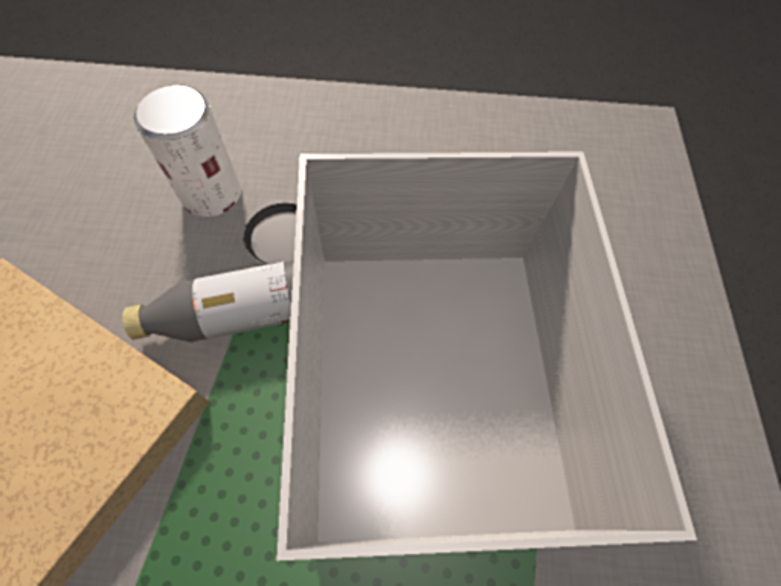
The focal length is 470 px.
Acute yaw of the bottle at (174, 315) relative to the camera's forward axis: 72 deg
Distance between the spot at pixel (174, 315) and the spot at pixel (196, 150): 152 millimetres
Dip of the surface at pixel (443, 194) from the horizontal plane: 90 deg
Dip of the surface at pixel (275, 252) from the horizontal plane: 0 deg
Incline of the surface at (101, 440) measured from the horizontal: 0 deg
